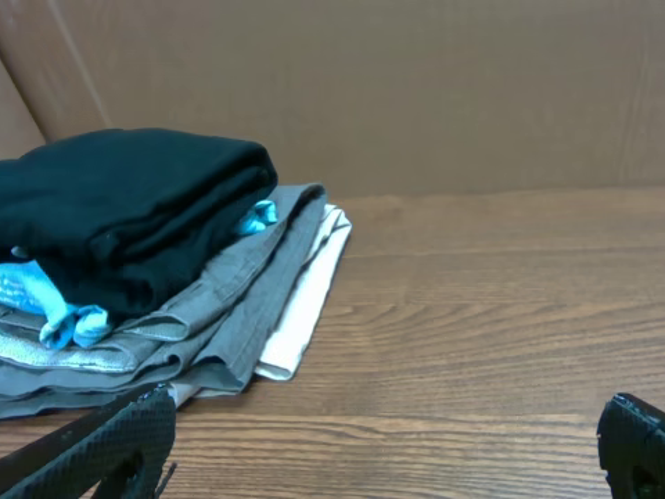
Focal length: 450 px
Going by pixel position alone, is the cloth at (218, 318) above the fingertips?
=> Yep.
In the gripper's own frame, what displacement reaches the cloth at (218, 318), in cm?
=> 12 centimetres left, 11 centimetres down and 20 centimetres forward.
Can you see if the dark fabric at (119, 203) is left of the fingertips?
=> Yep.
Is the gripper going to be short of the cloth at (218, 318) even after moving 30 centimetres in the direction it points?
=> Nope.
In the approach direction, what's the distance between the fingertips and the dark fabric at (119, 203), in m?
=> About 0.23 metres.
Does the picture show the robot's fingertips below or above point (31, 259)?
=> Below.
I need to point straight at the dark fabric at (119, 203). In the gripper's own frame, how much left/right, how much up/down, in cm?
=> 19 centimetres left and 4 centimetres down.
